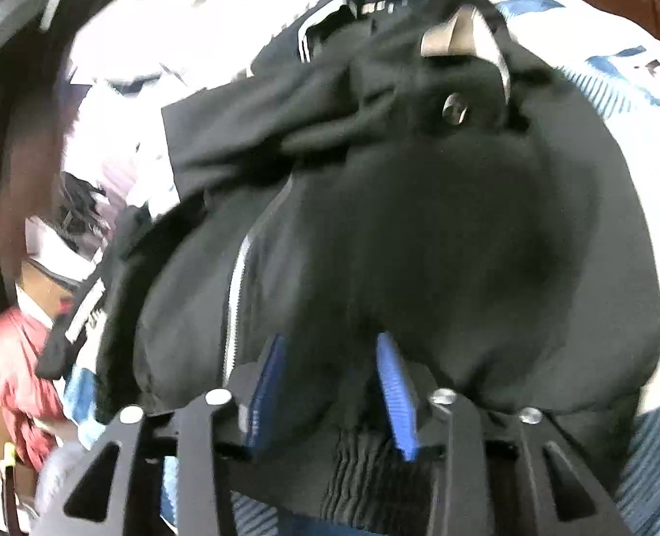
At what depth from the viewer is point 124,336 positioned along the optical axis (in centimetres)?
27.7

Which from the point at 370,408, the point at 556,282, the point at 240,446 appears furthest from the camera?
the point at 370,408

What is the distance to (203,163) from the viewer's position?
317 millimetres

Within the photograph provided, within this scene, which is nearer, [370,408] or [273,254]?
[370,408]

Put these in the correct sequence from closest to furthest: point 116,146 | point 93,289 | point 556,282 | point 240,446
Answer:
point 240,446 < point 556,282 < point 93,289 < point 116,146

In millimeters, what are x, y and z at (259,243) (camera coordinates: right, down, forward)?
(-56, -19, 234)

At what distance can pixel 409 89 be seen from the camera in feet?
0.638

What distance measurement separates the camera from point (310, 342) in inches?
6.22

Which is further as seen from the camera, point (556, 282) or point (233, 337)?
point (233, 337)

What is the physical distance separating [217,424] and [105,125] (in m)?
4.504

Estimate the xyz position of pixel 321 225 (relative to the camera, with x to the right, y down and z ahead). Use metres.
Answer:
(-0.005, -0.028, 0.192)

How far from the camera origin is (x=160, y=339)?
239 mm

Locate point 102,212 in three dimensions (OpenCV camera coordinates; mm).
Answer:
(-2306, -558, 2351)

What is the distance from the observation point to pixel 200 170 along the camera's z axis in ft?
1.067

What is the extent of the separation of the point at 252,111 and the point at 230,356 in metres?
0.255

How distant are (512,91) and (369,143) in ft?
0.386

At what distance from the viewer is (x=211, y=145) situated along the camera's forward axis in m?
0.302

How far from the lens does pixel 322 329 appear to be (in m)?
0.158

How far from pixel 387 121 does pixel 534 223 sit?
138mm

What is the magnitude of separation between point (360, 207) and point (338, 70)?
0.616 ft

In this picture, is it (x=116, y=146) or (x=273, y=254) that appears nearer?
(x=273, y=254)

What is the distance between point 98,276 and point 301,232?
572mm

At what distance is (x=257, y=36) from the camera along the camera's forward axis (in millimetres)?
1330
